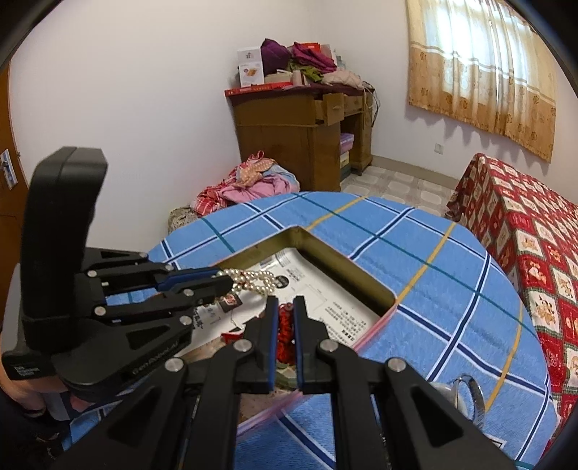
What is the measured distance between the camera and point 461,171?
144.0cm

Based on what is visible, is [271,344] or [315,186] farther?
[315,186]

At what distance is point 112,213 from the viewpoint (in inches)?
33.60

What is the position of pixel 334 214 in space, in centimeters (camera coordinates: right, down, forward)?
(8.0, -5.0, 32.9)

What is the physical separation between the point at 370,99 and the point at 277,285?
1.948m

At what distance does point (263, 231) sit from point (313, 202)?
0.104 meters

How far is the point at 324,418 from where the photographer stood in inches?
5.33

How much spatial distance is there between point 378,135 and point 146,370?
7.460 feet

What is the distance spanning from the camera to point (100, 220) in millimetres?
810

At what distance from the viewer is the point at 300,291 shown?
237 mm

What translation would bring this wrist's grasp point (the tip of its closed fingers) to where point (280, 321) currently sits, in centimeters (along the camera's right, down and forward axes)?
(-0.2, 0.2, -1.7)

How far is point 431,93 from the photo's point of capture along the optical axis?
3.843 ft

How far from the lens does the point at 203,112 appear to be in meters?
1.046

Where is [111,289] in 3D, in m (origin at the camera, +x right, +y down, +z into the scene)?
(-0.120, 0.030, 0.121)

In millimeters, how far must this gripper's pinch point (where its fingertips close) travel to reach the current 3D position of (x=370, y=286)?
103

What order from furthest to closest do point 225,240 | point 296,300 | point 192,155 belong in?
point 192,155 → point 225,240 → point 296,300

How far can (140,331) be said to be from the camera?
0.303 feet

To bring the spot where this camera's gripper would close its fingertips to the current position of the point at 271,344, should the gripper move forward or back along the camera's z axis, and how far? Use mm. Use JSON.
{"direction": "back", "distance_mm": 48}

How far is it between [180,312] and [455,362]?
236 mm

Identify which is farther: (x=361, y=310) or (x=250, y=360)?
(x=361, y=310)

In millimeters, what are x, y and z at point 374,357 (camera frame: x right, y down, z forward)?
(84, 100, 171)

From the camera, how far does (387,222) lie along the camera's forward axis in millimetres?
303

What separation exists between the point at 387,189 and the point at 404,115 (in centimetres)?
75.2

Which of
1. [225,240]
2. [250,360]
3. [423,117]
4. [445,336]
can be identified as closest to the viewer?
[250,360]

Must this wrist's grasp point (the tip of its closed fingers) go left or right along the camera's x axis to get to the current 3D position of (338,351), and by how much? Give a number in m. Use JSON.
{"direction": "right", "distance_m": 0.020}

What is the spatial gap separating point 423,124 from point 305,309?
2.132m

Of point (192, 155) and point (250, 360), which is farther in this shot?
point (192, 155)
